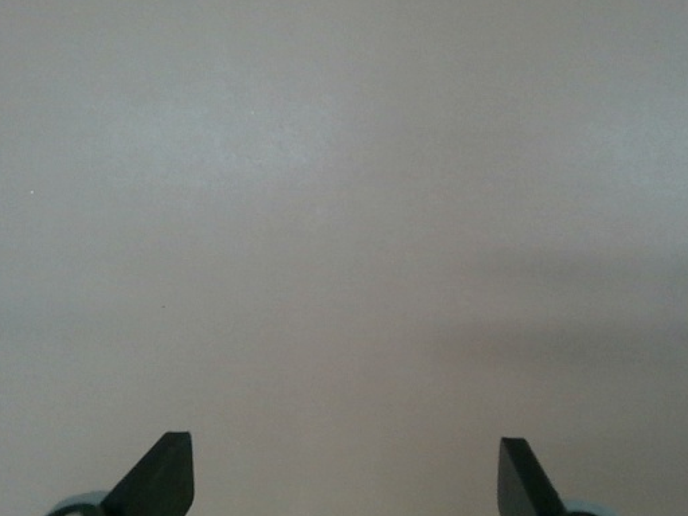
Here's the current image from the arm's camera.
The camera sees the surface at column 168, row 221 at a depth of 637 millimetres.
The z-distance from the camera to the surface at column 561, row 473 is 625 millimetres.
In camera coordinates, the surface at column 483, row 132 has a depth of 589 millimetres.
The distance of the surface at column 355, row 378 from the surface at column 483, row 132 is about 329 millimetres.
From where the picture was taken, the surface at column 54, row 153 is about 640 millimetres away.
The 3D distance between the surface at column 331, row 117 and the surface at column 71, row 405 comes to 487 millimetres.
